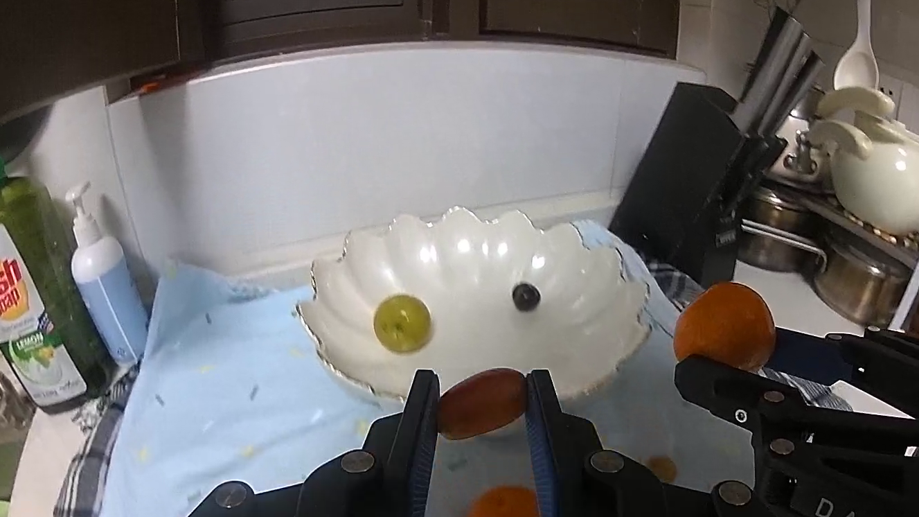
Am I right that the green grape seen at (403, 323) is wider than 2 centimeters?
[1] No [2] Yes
[2] Yes
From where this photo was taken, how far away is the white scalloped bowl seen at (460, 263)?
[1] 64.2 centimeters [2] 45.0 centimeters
[2] 45.0 centimeters
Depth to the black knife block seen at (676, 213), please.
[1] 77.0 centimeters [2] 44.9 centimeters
[2] 44.9 centimeters
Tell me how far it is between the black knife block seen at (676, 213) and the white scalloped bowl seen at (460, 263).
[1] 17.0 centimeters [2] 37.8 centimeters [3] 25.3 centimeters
[3] 25.3 centimeters
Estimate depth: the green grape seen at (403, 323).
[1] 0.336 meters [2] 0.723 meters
[1] 0.336 meters
